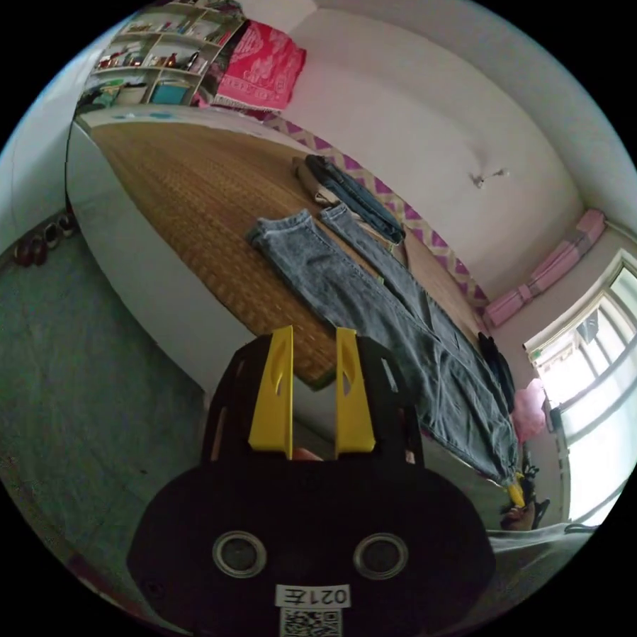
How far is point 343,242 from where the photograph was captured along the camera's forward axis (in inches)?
19.72

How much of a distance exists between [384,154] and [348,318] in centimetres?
248.6

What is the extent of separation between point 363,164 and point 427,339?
2350 mm

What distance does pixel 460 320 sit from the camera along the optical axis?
978 millimetres

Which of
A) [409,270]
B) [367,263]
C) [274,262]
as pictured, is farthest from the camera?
[409,270]

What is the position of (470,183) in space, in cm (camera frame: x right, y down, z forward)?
(170.8, -154.4, 157.3)

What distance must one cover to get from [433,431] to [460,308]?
4.033ft

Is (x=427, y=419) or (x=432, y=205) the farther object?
(x=432, y=205)

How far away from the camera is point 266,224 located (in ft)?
0.878

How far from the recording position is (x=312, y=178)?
0.565 meters

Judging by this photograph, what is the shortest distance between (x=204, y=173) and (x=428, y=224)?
243.2 cm

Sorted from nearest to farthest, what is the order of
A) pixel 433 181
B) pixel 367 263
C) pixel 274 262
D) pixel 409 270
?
pixel 274 262, pixel 367 263, pixel 409 270, pixel 433 181

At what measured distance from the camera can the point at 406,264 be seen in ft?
2.725

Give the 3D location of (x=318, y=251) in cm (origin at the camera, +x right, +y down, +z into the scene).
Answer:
(0.0, -12.5, 36.4)

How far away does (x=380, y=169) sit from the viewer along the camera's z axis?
6.177 feet

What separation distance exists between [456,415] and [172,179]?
834 millimetres

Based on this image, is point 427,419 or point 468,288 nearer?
point 427,419

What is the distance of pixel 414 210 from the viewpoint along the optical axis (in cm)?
200.9

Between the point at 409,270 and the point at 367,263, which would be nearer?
the point at 367,263

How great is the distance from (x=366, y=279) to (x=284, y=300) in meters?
0.217

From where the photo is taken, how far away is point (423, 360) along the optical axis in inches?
15.85

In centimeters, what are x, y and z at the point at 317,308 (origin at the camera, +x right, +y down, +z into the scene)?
(-0.1, -1.4, 28.4)

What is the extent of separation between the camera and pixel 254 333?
279 mm
